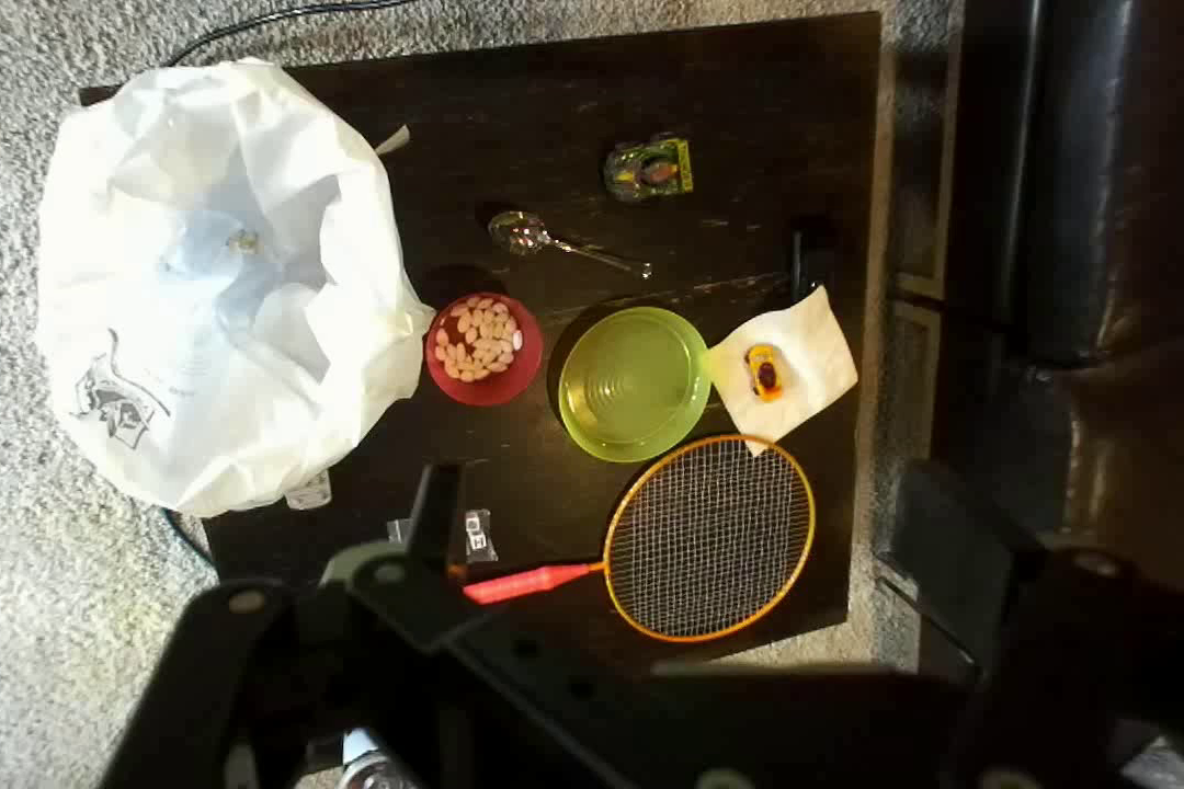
> to bring the white napkin at 812,339 to the lined white bin at 231,297, closer to camera or farther from camera?
closer
> Looking at the picture, would you say the racket is left or right of the small bag at 480,535?
right
> which direction does the white napkin at 812,339 need to be dragged to reach the lined white bin at 231,297, right or left?
left
> To get the racket onto the lined white bin at 231,297, is the required image direction down or up?
up
> Would the gripper, opening to 10cm, be wide enough for the white napkin at 812,339?
no
